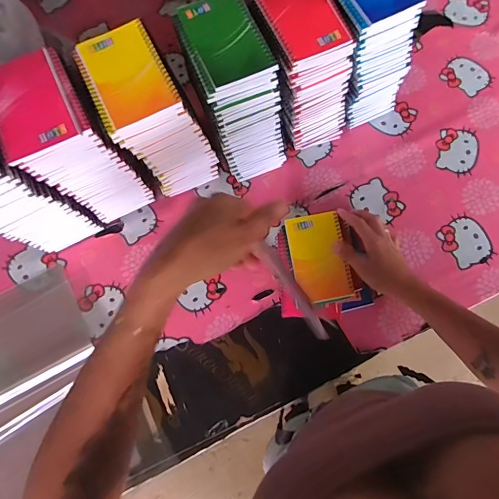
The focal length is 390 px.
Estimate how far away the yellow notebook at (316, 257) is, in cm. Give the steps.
Opposite edges: (310, 214), (329, 303)
True span ≈ 13.5 cm
Apparent span = sqrt((329 - 310)^2 + (303 - 214)^2) = 91 px
Distance from the camera = focal length * true span / apparent span = 390 * 13.5 / 91 = 57.9 cm
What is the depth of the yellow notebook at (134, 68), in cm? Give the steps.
Opposite edges: (108, 31), (148, 117)
True span ≈ 11.1 cm
Apparent span = sqrt((148 - 108)^2 + (117 - 31)^2) = 95 px
Distance from the camera = focal length * true span / apparent span = 390 * 11.1 / 95 = 45.6 cm
